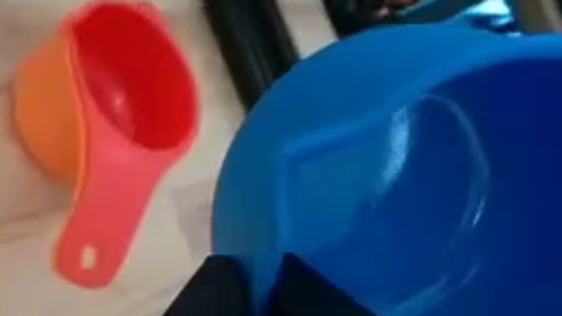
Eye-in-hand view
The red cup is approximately 86 mm in width.
